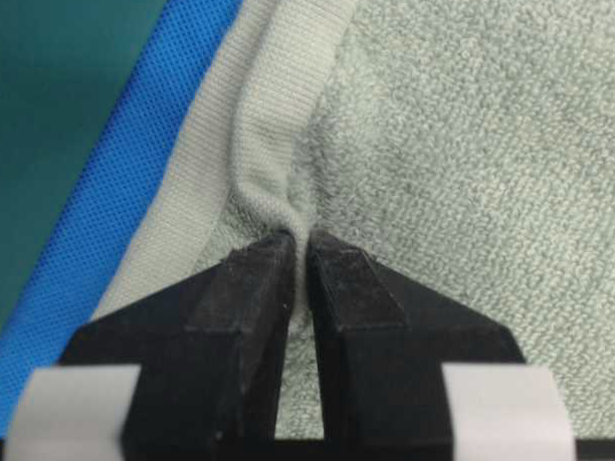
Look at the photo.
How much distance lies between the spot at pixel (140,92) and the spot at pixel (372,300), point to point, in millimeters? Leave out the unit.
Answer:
86
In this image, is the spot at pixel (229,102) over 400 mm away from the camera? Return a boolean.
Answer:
False
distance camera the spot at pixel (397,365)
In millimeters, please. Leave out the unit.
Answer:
77
